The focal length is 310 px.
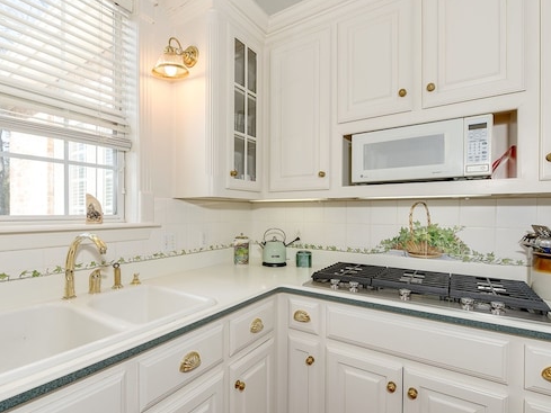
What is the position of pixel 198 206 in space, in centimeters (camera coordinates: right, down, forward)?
(-50, 0, 193)

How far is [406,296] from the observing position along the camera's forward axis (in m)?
1.37

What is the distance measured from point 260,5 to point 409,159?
68.2 inches

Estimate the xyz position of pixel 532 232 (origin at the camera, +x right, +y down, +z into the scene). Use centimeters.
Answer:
(123, 13, 161)

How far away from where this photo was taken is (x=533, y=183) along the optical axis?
1.35 metres

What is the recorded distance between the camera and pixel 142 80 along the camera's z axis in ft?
5.21

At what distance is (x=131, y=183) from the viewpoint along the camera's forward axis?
1581 millimetres

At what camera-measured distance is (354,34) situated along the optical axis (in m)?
1.71

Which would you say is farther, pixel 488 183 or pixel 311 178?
pixel 311 178

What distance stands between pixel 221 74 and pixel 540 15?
1382 millimetres

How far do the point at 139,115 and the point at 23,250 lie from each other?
84 cm

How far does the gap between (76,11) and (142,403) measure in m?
1.73

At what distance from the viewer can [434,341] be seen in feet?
4.18

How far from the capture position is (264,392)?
1.47 metres

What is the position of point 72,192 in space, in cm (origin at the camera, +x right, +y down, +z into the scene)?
(-99, -7, 141)

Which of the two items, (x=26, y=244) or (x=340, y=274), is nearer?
(x=26, y=244)

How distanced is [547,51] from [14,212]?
2.25 meters

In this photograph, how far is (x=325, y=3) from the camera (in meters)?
1.76

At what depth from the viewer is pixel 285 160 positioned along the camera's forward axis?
1916 mm

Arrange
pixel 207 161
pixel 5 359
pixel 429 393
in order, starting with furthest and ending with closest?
pixel 207 161 > pixel 429 393 > pixel 5 359

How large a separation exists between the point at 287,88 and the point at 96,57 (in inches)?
41.8

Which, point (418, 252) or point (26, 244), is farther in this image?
point (418, 252)

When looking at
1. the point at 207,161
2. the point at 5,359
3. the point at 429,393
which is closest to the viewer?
the point at 5,359
